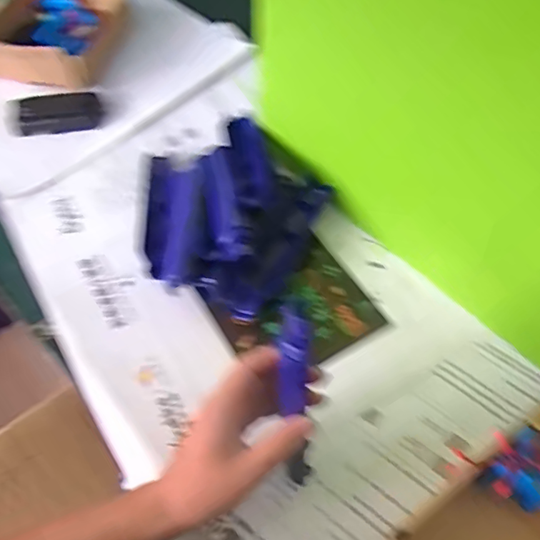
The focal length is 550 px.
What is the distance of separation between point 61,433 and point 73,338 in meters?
0.173

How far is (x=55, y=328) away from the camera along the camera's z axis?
527 millimetres

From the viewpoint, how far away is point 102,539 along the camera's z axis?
1.196ft

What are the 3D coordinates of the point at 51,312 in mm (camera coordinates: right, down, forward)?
(-212, 42, 532)

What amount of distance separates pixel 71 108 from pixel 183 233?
0.280 metres

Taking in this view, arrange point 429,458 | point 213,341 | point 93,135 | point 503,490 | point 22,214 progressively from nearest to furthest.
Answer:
point 503,490 → point 429,458 → point 213,341 → point 22,214 → point 93,135

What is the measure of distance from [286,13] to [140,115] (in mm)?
244

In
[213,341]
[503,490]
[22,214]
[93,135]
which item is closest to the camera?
[503,490]

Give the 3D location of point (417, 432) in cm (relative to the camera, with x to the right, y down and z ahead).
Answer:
(12.6, 13.8, 45.7)

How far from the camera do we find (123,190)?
0.628 metres

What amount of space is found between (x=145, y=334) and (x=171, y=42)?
0.414 metres

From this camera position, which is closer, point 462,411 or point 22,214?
point 462,411

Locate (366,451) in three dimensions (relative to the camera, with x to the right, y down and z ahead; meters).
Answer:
(0.081, 0.151, 0.447)

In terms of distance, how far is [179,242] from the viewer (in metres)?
0.529

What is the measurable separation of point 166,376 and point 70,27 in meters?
0.543

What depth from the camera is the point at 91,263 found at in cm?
56.4

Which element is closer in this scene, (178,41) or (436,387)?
(436,387)

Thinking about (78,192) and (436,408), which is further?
(78,192)

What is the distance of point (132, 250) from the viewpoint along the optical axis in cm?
57.5

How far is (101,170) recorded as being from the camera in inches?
25.21

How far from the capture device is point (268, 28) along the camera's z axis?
541 mm

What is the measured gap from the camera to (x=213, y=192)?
546mm

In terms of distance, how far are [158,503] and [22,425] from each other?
32.2 cm
